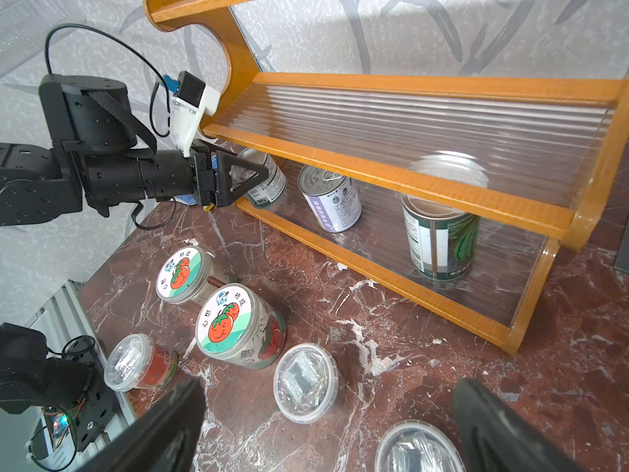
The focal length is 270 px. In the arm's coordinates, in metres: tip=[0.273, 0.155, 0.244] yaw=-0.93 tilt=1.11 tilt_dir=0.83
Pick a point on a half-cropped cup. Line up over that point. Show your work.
Half-cropped cup: pixel (416, 449)
Where the gripper would land: (406, 422)
Gap right in the image ≈ 0.011 m
Gap up in the image ≈ -0.020 m
Image right, in the arm's axes = (cos(yaw), sin(yaw)) = (cos(-0.93), sin(-0.93)) = (0.598, -0.802)
Image up, in the arm's axes = (-sin(yaw), cos(yaw)) = (0.802, 0.598)
Move = gap right × image right + gap up × image up = 0.011 × (0.598, -0.802) + (-0.020) × (0.802, 0.598) = (-0.009, -0.021) m
New position = tip + move = (0.273, 0.155) + (-0.009, -0.021) = (0.264, 0.134) m
Length of the move = √((-0.009)² + (-0.021)²) = 0.023 m
Already lined up (within 0.02 m)? 0.023 ≥ 0.02, so no
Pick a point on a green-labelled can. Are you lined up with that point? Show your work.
Green-labelled can: pixel (440, 241)
Where the gripper would land: (406, 422)
Gap right in the image ≈ 0.064 m
Gap up in the image ≈ 0.132 m
Image right, in the arm's axes = (cos(yaw), sin(yaw)) = (cos(-0.93), sin(-0.93)) = (0.598, -0.802)
Image up, in the arm's axes = (-sin(yaw), cos(yaw)) = (0.802, 0.598)
Move = gap right × image right + gap up × image up = 0.064 × (0.598, -0.802) + 0.132 × (0.802, 0.598) = (0.144, 0.028) m
New position = tip + move = (0.273, 0.155) + (0.144, 0.028) = (0.417, 0.183) m
Length of the move = √(0.144² + 0.028²) = 0.147 m
Lined up (within 0.02 m)? 0.147 ≥ 0.02, so no
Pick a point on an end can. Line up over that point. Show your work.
End can: pixel (271, 188)
Where the gripper would land: (406, 422)
Gap right in the image ≈ -0.156 m
Gap up in the image ≈ 0.288 m
Image right, in the arm's axes = (cos(yaw), sin(yaw)) = (cos(-0.93), sin(-0.93)) = (0.598, -0.802)
Image up, in the arm's axes = (-sin(yaw), cos(yaw)) = (0.802, 0.598)
Move = gap right × image right + gap up × image up = -0.156 × (0.598, -0.802) + 0.288 × (0.802, 0.598) = (0.138, 0.297) m
New position = tip + move = (0.273, 0.155) + (0.138, 0.297) = (0.411, 0.452) m
Length of the move = √(0.138² + 0.297²) = 0.327 m
Already lined up (within 0.02 m)? 0.327 ≥ 0.02, so no
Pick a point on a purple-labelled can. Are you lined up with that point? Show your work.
Purple-labelled can: pixel (332, 201)
Where the gripper would land: (406, 422)
Gap right in the image ≈ -0.054 m
Gap up in the image ≈ 0.232 m
Image right, in the arm's axes = (cos(yaw), sin(yaw)) = (cos(-0.93), sin(-0.93)) = (0.598, -0.802)
Image up, in the arm's axes = (-sin(yaw), cos(yaw)) = (0.802, 0.598)
Move = gap right × image right + gap up × image up = -0.054 × (0.598, -0.802) + 0.232 × (0.802, 0.598) = (0.154, 0.182) m
New position = tip + move = (0.273, 0.155) + (0.154, 0.182) = (0.427, 0.337) m
Length of the move = √(0.154² + 0.182²) = 0.238 m
Lined up (within 0.02 m)? 0.238 ≥ 0.02, so no
